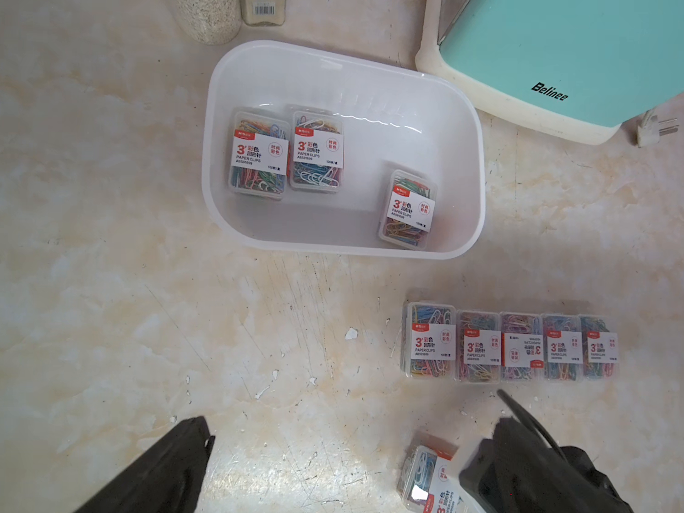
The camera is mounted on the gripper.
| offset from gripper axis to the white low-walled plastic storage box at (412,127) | right by 7.6 cm / up by 6.2 cm |
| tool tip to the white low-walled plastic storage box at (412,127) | 31.9 cm |
